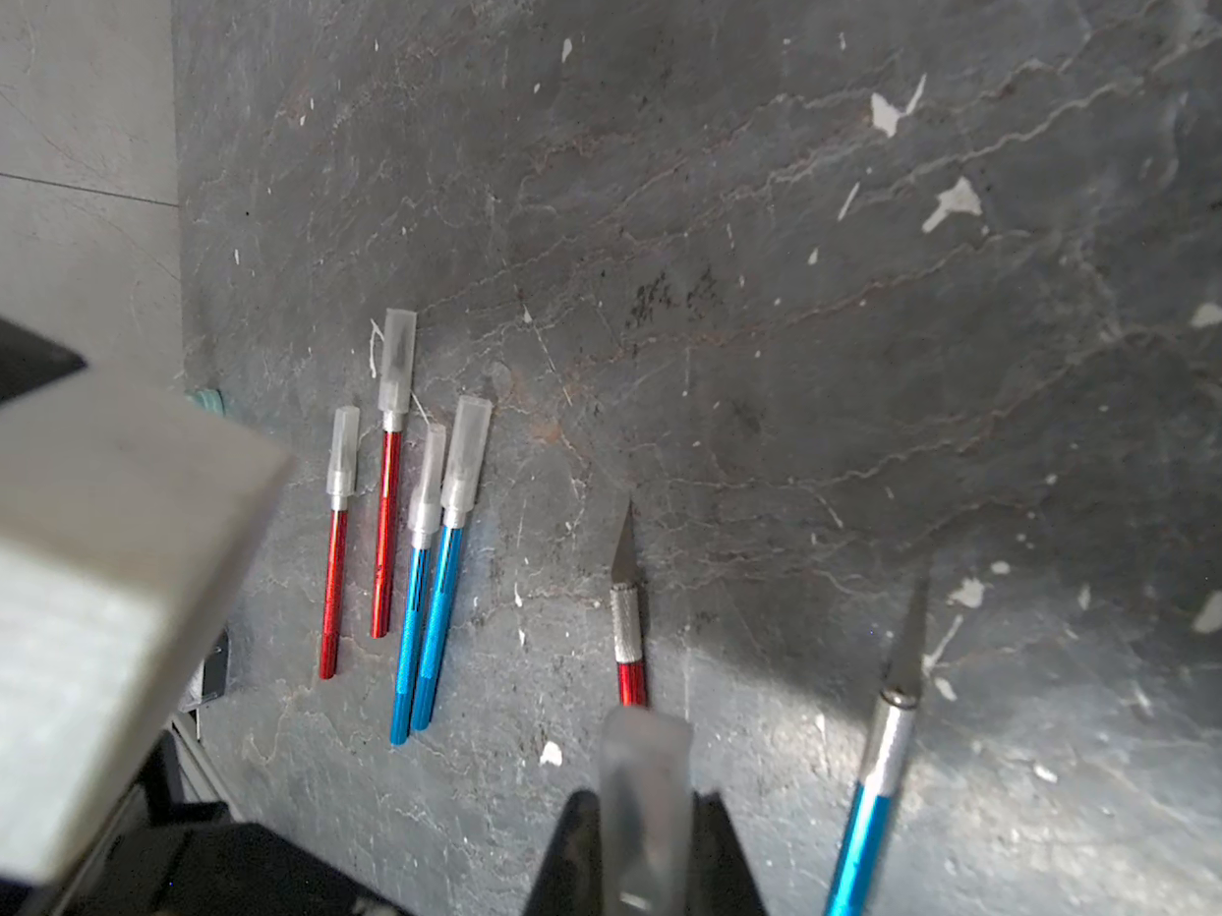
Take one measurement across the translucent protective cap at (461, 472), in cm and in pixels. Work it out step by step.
Physical size ≈ 4.6 cm
Edges: (451, 526), (477, 397)
Size in the image = √((477 − 451)² + (526 − 397)²) = 132 px
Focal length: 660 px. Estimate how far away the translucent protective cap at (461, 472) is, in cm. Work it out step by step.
Distance = focal length × physical size / size in the image = 660 × 4.6 / 132 = 23.0 cm
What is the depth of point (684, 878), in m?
0.084
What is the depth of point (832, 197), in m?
0.149
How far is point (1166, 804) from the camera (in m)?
0.114
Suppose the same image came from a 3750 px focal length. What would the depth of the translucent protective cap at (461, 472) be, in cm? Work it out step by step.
Distance = focal length × physical size / size in the image = 3750 × 4.6 / 132 = 130.7 cm
